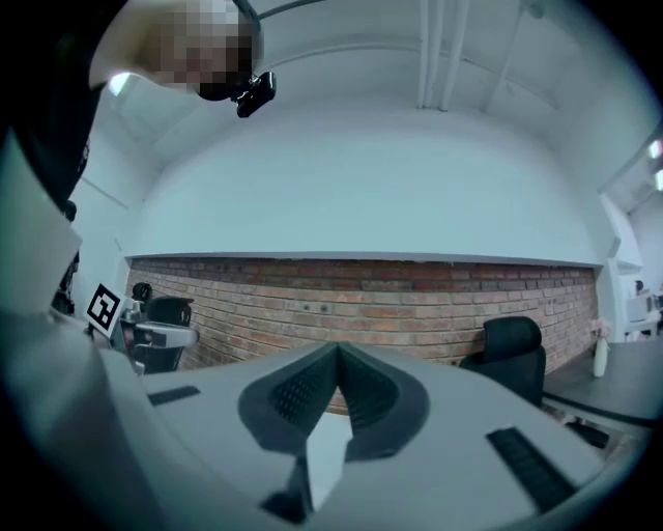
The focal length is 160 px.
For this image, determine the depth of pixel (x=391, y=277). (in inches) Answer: approx. 27.7 in
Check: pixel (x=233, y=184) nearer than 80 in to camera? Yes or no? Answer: yes
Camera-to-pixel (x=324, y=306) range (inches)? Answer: approx. 28.0 in
